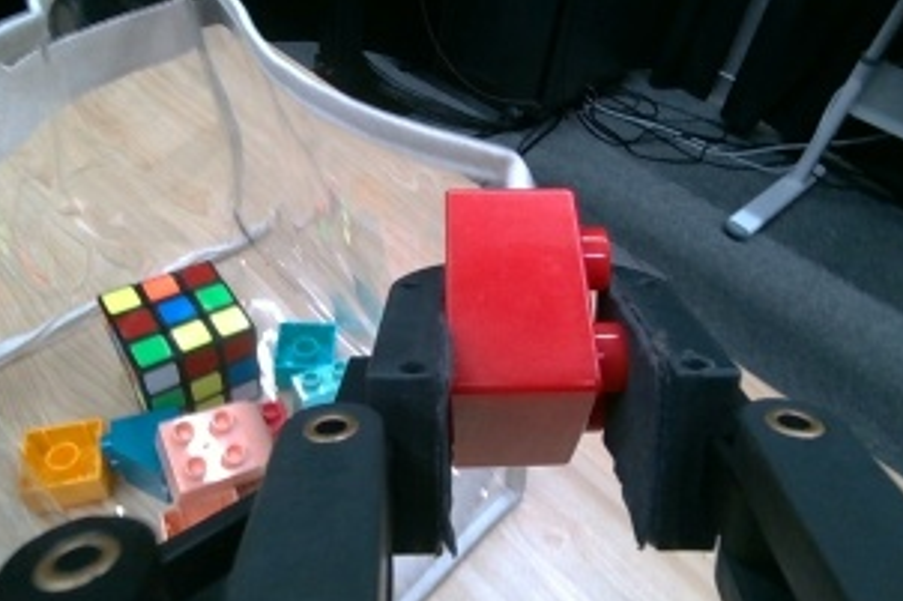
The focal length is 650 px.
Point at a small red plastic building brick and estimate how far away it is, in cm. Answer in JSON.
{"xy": [527, 264], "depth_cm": 9.4}
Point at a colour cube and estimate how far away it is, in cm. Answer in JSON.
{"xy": [183, 333], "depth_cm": 30.2}
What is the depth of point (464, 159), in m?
0.18
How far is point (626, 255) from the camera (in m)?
1.51
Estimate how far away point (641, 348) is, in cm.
8.0
